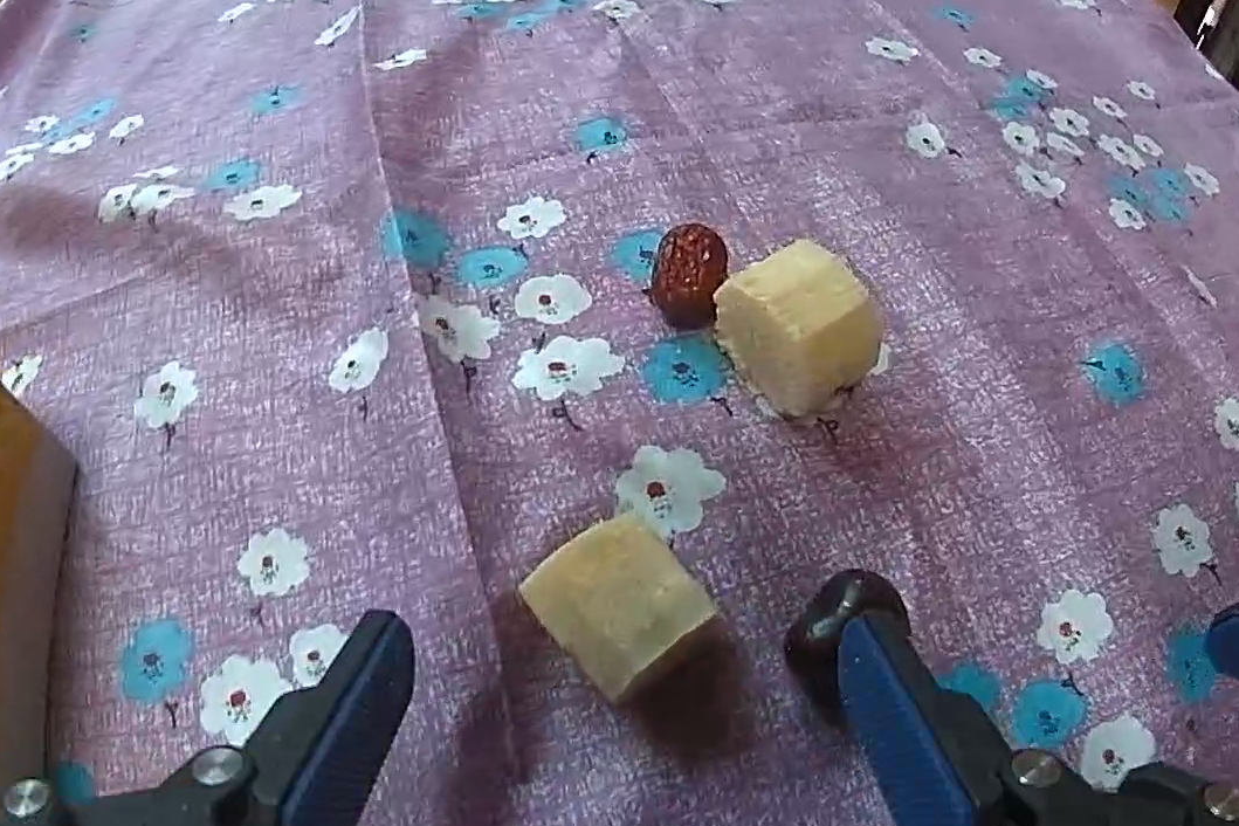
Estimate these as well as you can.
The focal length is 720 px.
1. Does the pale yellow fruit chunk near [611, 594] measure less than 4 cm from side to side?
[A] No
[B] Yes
B
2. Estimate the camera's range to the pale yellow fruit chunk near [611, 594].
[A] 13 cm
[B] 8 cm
A
